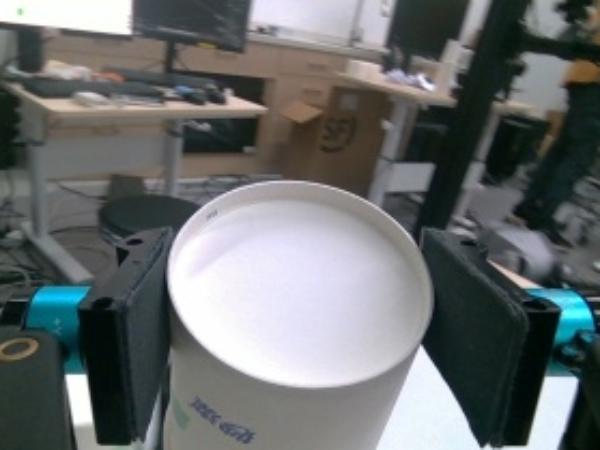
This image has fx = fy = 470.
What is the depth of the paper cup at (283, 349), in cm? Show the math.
Real size ≈ 4.6 cm
Endpoints: (173, 346), (413, 353)
Size in pixels = √((413 - 173)² + (353 - 346)²) = 240 px
Distance = focal length × real size / size in pixels = 470 × 4.6 / 240 = 9.0 cm
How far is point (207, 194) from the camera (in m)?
2.592
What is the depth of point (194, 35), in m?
1.692
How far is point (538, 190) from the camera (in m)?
2.714
